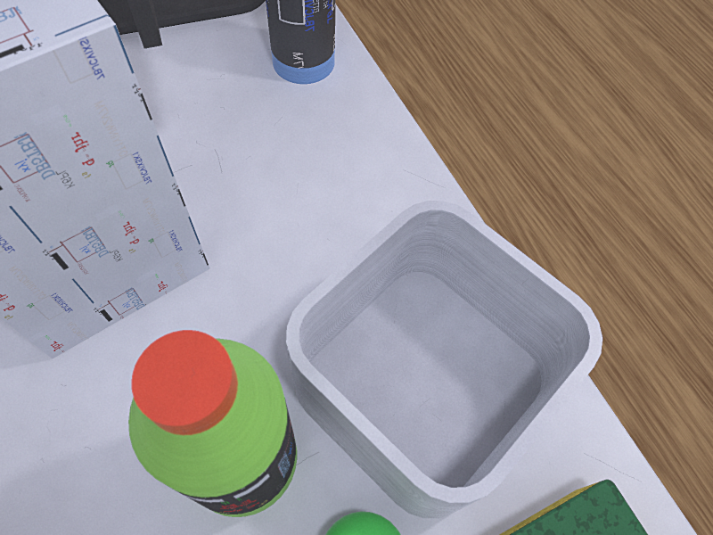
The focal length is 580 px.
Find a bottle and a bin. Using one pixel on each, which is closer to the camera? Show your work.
Bottle: pixel (212, 423), depth ~ 18.0 cm
Bin: pixel (438, 357), depth ~ 32.5 cm
Comparison: 18.0 < 32.5
Closer to the camera: bottle
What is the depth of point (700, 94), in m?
1.35
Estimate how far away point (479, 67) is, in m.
1.37
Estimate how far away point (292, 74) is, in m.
0.41
